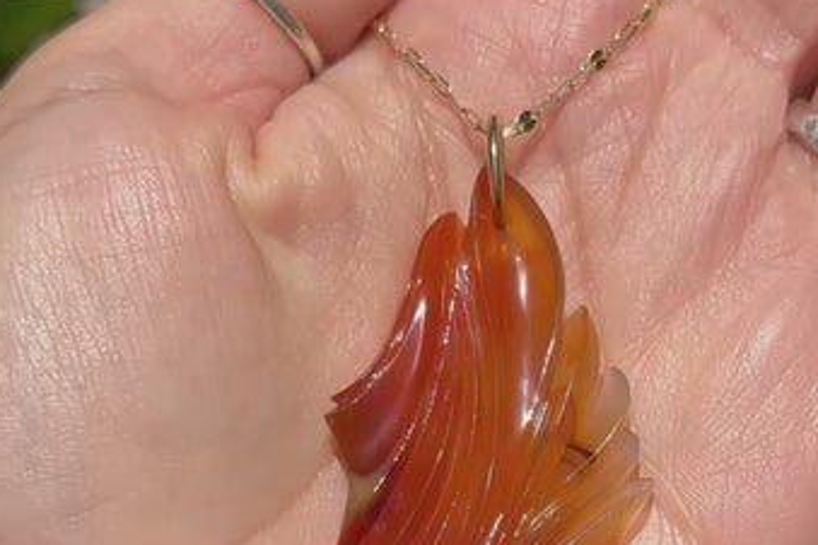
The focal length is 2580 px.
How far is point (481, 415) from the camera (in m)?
0.256
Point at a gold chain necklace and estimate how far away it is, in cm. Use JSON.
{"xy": [481, 459], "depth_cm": 25.5}
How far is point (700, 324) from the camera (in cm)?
26.1
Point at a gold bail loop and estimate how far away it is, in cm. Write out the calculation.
Pixel: (495, 167)
Opposite edges: (495, 114), (500, 225)
Apparent span = √((500 − 495)² + (225 − 114)²) = 111 px
Real span ≈ 1.1 cm
Distance = focal length × real span ÷ apparent span = 2580 × 1.1 ÷ 111 = 25.6 cm
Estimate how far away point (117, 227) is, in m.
0.247
